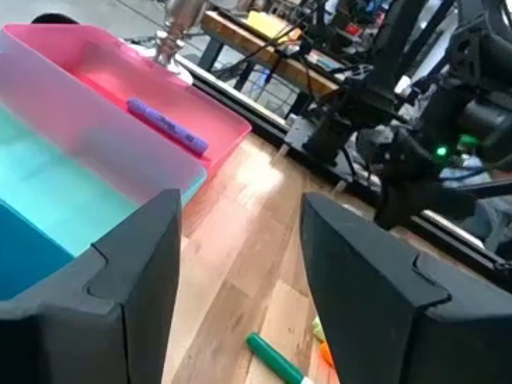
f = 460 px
### To center the gripper on the green marker at (x=278, y=363), go left or right?
right

### How far must I push the gripper forward so the fingertips line up with the green marker at (x=278, y=363) (cm)? Just the number.
15.0

